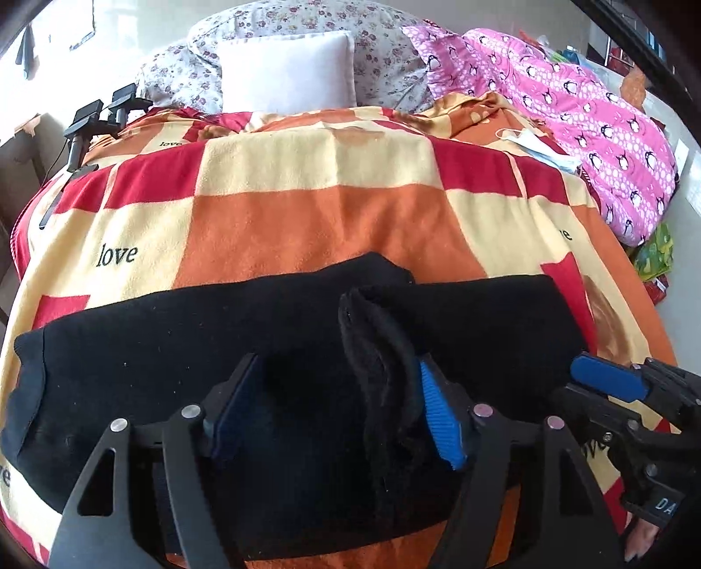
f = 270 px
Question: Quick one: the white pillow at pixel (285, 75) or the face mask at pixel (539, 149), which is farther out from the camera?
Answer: the white pillow

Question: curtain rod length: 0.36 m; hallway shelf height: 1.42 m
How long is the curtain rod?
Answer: The curtain rod is 0.36 m long.

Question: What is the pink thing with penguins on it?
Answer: Penguin-print fabric, perhaps a blanket

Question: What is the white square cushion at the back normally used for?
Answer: It is normally used for resting your head on or leaning against.

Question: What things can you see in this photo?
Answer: There is a folded black garment on a checked blanket, with a white pillow, a floral bundle, pink penguin-print fabric and black gripper arms with blue pads.

